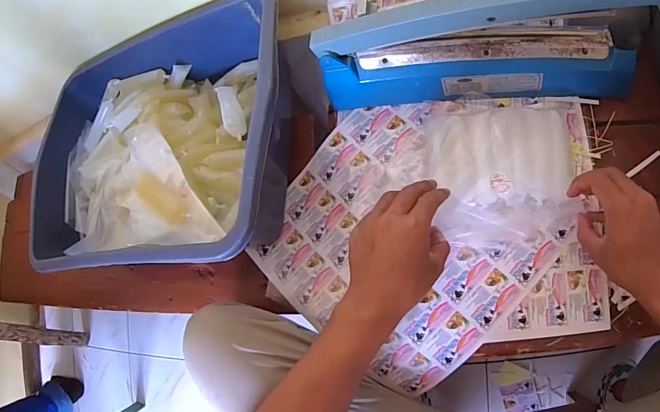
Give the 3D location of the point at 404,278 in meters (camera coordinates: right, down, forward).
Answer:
(0.067, 0.066, 0.370)

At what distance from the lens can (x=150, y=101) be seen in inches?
24.22

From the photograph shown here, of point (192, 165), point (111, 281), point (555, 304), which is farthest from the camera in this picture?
point (111, 281)

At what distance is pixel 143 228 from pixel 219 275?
13.1 cm

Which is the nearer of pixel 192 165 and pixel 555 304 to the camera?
pixel 555 304

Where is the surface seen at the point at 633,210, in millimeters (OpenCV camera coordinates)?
(269, 2, 298)

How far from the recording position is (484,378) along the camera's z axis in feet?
2.227

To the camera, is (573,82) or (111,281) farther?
(111,281)

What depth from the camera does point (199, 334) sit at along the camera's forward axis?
0.414 meters

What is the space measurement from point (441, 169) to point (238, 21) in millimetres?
356

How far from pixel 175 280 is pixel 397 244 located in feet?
1.256

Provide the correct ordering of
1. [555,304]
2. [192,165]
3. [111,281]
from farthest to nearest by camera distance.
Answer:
[111,281] → [192,165] → [555,304]

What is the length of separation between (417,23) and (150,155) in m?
0.399

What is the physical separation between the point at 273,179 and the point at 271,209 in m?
0.041

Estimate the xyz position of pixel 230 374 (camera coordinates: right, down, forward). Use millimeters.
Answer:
(-110, 173, 400)

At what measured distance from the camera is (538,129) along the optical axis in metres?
0.438

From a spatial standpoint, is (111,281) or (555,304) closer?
(555,304)

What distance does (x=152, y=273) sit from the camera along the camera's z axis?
23.76 inches

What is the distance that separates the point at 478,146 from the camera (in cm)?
45.8

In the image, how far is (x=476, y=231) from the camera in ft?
1.488

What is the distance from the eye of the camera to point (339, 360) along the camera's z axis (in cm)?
35.5

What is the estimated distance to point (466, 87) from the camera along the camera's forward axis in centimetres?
47.1

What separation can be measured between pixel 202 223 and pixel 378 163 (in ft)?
0.774
